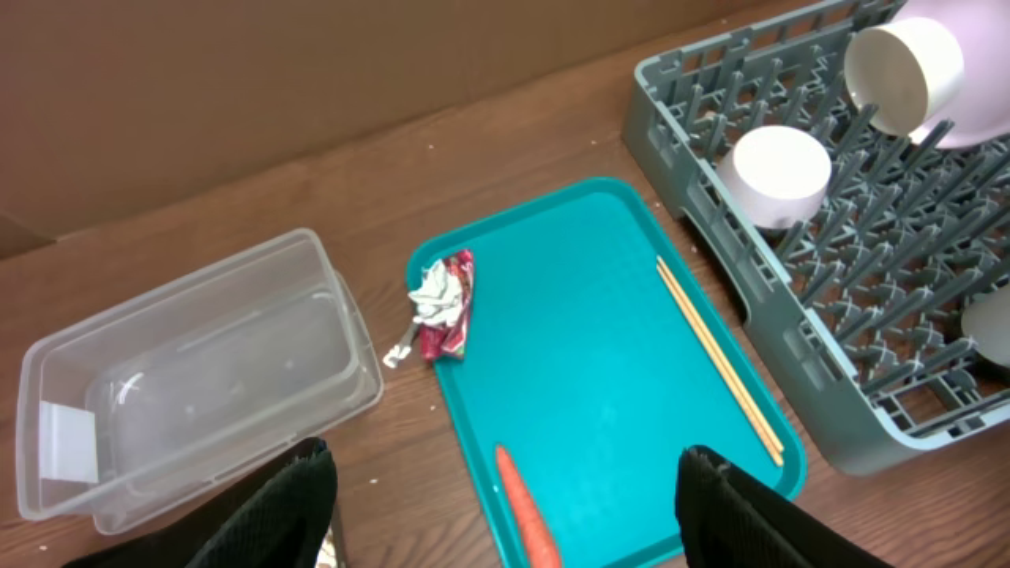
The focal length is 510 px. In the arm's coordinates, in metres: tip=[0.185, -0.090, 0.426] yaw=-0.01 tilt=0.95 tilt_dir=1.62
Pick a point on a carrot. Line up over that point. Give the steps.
Carrot: at (538, 543)
Where the gripper would land: (537, 540)
Error right in the picture ~ 0.002 m
Error up in the picture ~ -0.003 m
Picture right, in the arm's axes = (cos(yaw), sin(yaw)) = (cos(-0.01), sin(-0.01)) = (1.000, -0.010)
Picture up, in the arm's axes = (-sin(yaw), cos(yaw)) = (0.010, 1.000)
Move = error right * picture right + error up * picture up = 0.002 * (1.000, -0.010) + (-0.003) * (0.010, 1.000) = (0.002, -0.003) m
Target = tip + move = (0.185, -0.090) + (0.002, -0.003) = (0.187, -0.093) m
Length of the move = sqrt(0.002**2 + (-0.003)**2) = 0.004 m
Lined up before moving (within 0.02 m)? 0.004 < 0.02, so yes
